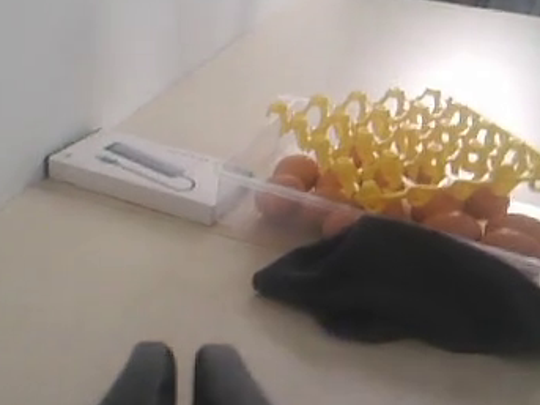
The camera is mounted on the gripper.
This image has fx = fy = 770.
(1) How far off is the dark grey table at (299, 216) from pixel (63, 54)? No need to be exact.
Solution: This image doesn't seem to have a dark grey table in it.
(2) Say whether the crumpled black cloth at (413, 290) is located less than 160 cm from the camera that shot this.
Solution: yes
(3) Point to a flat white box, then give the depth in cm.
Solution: (139, 170), 79 cm
